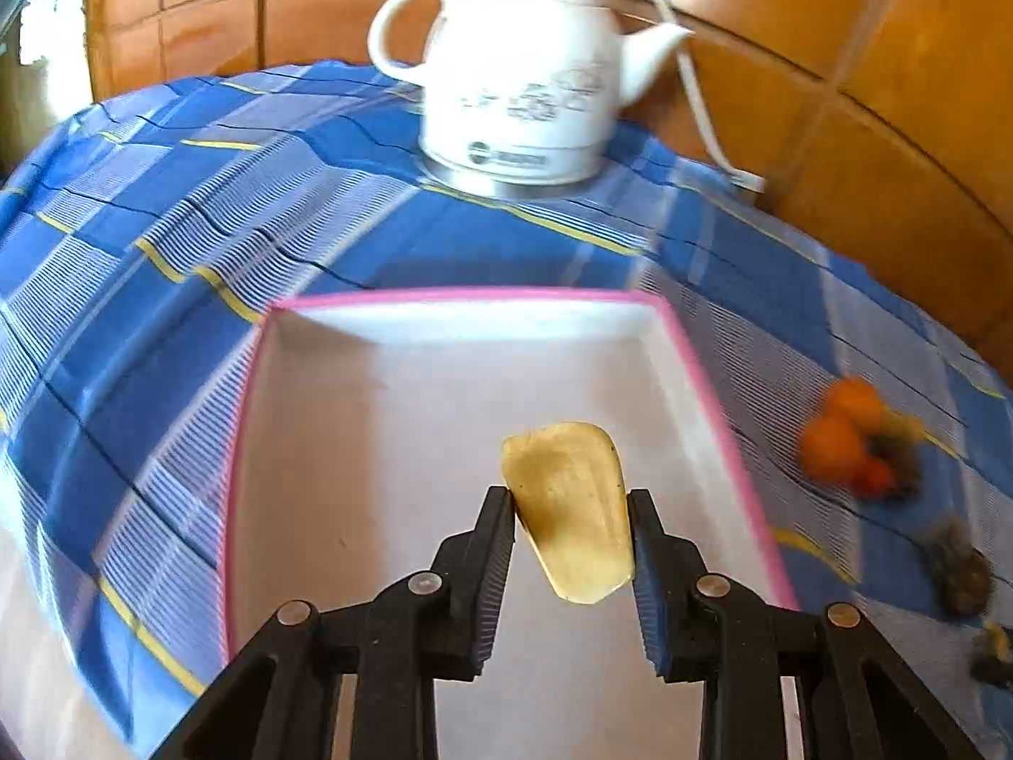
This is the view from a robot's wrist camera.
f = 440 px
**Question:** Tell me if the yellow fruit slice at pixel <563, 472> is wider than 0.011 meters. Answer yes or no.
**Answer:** Yes

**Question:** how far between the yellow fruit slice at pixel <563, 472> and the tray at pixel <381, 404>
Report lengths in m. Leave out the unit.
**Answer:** 0.103

